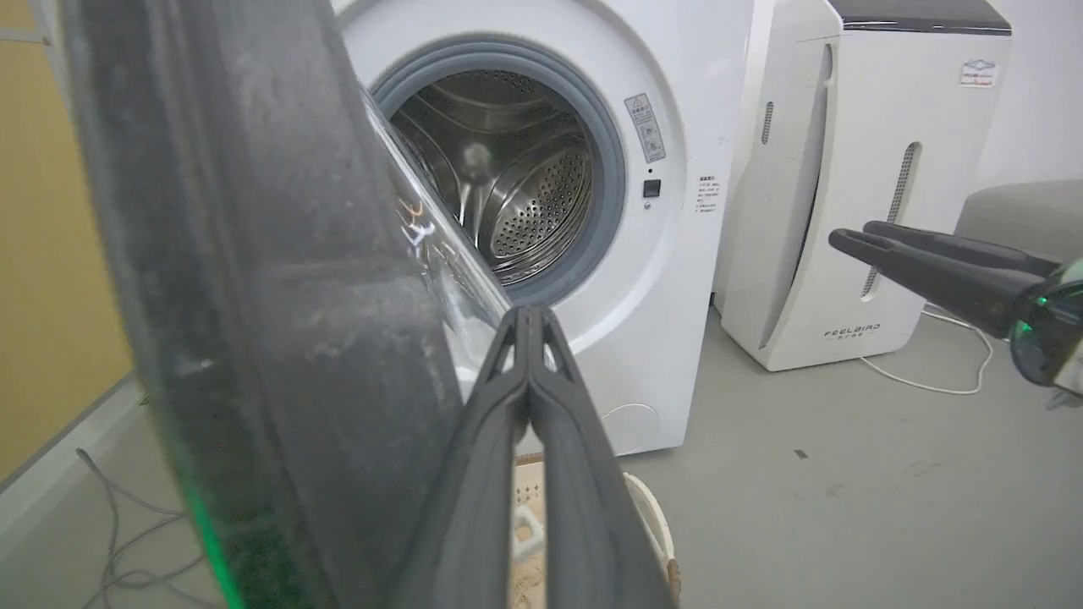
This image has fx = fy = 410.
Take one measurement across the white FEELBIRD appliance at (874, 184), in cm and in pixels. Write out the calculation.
Real span ~ 41.2 cm
Endpoints: (751, 156), (962, 205)
Span in the image = sqrt((962 - 751)**2 + (205 - 156)**2) = 217 px
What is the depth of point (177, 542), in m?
0.60
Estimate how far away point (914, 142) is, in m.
0.70
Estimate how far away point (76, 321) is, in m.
0.79
